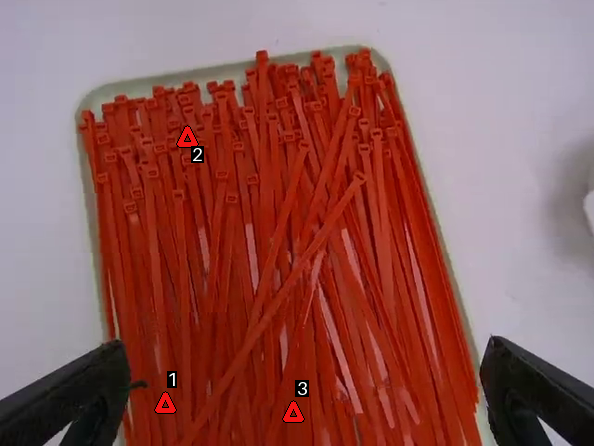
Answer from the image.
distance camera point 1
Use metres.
0.246 m from the camera.
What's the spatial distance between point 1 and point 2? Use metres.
Best guess: 0.193 m.
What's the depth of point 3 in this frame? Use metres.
That's 0.250 m.
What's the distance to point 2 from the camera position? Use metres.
Close to 0.277 m.
